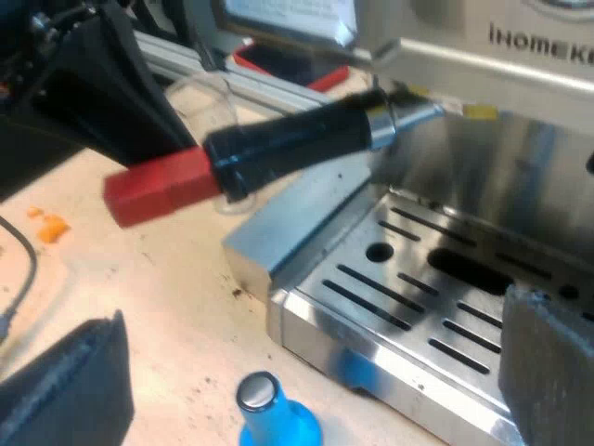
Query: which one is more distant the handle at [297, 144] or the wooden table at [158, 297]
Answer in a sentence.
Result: Looking at the handle at [297, 144] and the wooden table at [158, 297], the one further back is the wooden table.
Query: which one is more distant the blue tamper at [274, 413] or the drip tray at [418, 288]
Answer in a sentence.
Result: Looking at the blue tamper at [274, 413] and the drip tray at [418, 288], the one further back is the drip tray.
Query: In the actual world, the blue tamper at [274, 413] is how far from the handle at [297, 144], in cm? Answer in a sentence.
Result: The direct distance between the blue tamper at [274, 413] and the handle at [297, 144] works out to 14.4 cm.
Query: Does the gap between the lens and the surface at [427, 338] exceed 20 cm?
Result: Yes.
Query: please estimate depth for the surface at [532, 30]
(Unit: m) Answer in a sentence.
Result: The z-distance from the camera to the surface at [532, 30] is 0.160 m.
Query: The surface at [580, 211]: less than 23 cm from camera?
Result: No.
